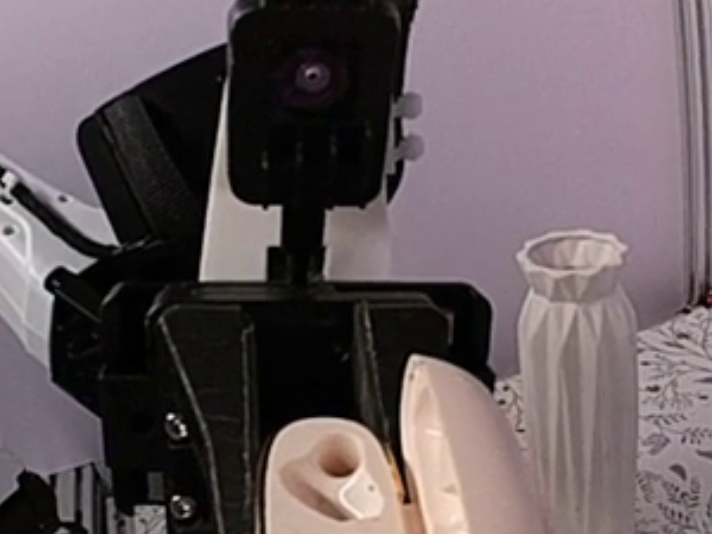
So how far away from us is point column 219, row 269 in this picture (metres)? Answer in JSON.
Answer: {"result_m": 0.213}
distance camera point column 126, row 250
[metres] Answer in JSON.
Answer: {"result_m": 0.290}
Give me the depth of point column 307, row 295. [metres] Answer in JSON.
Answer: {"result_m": 0.193}
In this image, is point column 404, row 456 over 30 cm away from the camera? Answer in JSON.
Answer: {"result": false}
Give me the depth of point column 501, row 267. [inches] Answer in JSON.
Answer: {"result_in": 33.6}
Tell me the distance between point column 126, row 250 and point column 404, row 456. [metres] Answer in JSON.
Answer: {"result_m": 0.175}
